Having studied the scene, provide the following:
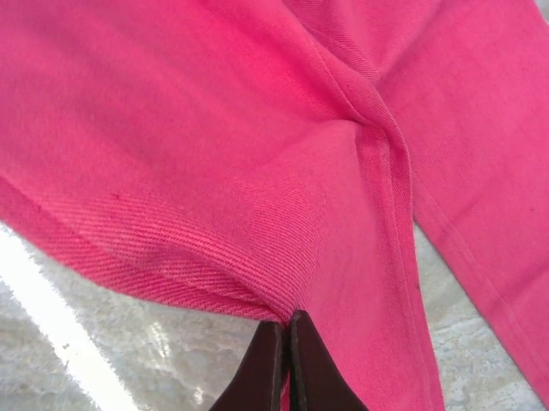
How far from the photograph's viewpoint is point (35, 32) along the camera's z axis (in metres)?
0.209

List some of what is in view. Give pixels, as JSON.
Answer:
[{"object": "long pants", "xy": [257, 198]}]

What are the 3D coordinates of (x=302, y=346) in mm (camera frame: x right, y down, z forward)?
(5, 29, 71)

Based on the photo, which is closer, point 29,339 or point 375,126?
point 29,339

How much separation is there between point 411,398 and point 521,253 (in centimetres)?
16.0

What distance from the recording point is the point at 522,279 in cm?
28.9

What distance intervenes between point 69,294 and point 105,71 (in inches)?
5.73

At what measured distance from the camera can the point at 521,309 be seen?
0.288m

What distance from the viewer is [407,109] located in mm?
271

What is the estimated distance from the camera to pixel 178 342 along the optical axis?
0.222m

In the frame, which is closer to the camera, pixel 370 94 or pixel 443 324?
pixel 370 94

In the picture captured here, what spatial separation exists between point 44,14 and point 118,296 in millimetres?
185

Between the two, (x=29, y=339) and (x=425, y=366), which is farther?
(x=425, y=366)

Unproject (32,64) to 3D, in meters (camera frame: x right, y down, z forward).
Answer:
(-0.152, -0.088, 0.207)

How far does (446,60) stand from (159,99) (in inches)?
9.25

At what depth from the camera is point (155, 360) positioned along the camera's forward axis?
0.716 feet

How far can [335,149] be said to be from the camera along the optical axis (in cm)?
22.4

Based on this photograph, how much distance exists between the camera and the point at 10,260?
203 millimetres
